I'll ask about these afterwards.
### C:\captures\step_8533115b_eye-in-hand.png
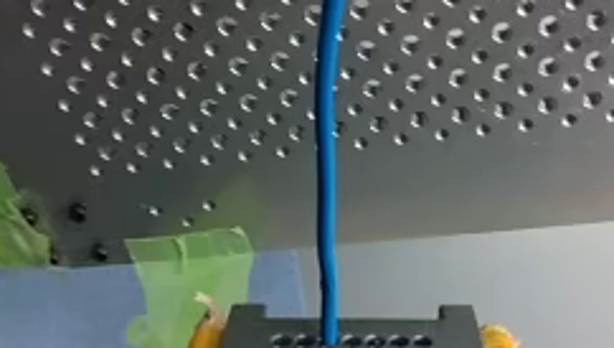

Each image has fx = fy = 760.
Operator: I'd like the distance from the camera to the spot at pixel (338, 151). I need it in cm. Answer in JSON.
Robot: {"estimate_cm": 38.5}
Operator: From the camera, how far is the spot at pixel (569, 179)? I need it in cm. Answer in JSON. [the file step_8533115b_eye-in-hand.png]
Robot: {"estimate_cm": 38.1}
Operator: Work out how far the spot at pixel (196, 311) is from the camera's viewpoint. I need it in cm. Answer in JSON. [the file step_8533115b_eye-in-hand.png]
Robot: {"estimate_cm": 42.9}
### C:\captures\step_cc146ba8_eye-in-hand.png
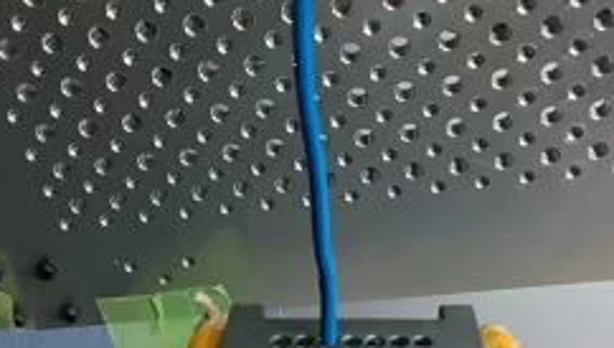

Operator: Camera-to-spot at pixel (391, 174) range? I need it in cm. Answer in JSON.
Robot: {"estimate_cm": 34.6}
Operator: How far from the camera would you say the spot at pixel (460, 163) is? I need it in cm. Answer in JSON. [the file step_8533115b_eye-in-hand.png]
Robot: {"estimate_cm": 38.2}
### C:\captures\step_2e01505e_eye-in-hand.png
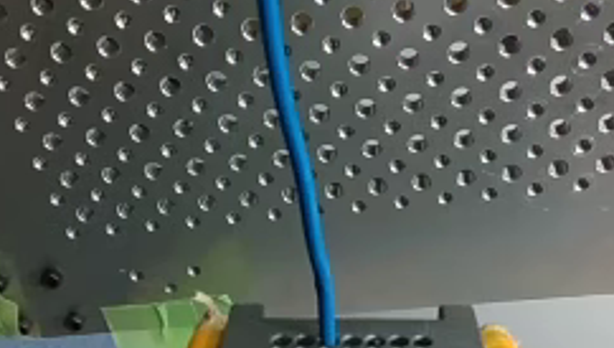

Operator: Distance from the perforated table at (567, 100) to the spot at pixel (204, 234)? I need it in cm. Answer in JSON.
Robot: {"estimate_cm": 17.7}
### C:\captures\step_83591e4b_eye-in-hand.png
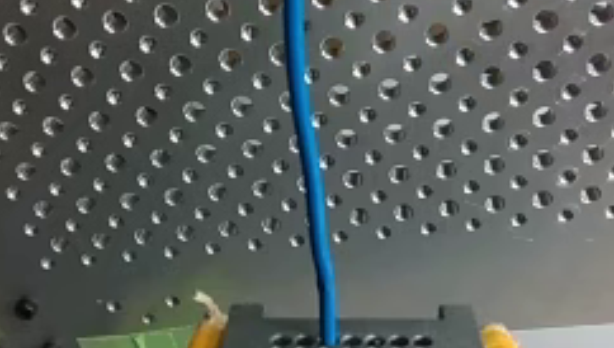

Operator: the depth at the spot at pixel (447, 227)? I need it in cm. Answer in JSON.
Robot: {"estimate_cm": 33.8}
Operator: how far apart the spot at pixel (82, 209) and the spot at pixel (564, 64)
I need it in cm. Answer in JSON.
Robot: {"estimate_cm": 21.5}
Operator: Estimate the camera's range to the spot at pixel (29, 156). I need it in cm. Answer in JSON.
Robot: {"estimate_cm": 33.4}
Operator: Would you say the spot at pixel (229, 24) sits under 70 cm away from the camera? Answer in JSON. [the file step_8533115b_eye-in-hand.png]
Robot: {"estimate": true}
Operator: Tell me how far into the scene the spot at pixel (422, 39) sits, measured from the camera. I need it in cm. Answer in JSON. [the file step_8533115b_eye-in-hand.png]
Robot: {"estimate_cm": 34.4}
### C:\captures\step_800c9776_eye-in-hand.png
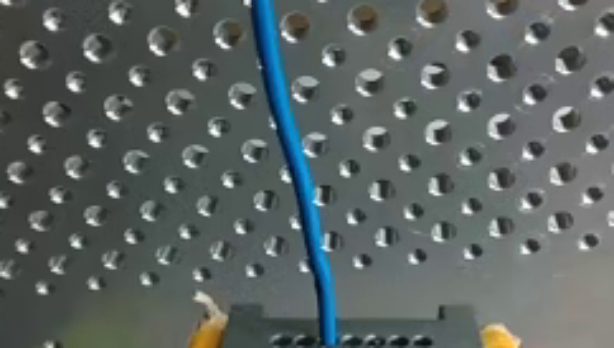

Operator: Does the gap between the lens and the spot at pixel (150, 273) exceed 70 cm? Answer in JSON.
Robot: {"estimate": false}
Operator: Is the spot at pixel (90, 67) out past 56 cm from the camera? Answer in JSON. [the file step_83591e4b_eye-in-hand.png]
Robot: {"estimate": false}
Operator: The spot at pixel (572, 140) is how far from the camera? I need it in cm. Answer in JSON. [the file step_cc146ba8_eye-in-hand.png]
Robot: {"estimate_cm": 32.9}
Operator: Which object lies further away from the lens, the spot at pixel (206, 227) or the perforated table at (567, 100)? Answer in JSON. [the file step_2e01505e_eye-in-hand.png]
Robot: {"estimate": "spot at pixel (206, 227)"}
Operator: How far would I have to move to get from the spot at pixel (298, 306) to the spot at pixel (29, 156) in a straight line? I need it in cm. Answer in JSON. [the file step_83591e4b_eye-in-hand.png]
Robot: {"estimate_cm": 13.9}
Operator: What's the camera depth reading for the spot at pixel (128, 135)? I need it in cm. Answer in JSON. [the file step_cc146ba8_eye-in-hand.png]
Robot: {"estimate_cm": 34.5}
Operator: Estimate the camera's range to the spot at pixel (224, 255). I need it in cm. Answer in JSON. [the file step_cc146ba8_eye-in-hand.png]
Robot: {"estimate_cm": 38.0}
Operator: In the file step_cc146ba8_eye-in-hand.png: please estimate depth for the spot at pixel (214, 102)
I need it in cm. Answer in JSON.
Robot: {"estimate_cm": 33.3}
